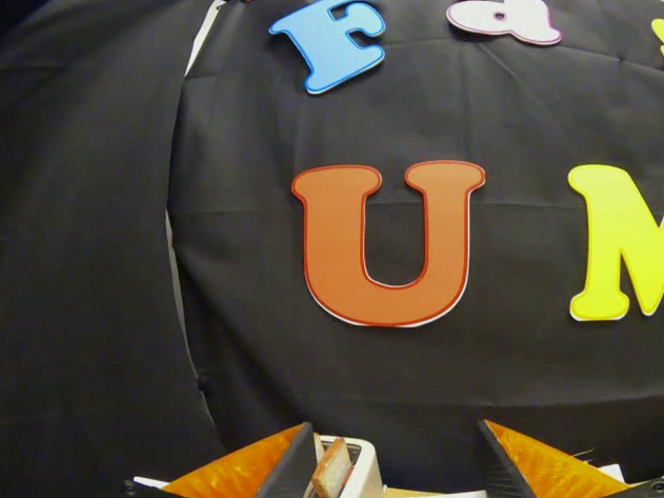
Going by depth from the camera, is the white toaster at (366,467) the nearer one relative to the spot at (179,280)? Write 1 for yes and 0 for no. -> 1
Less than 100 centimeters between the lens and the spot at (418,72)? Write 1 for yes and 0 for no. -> 1
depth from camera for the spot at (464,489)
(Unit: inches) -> 17.5
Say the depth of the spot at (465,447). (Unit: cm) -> 44.6
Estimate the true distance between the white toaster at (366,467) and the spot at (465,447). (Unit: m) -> 0.222
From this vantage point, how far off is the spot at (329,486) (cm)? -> 30.0
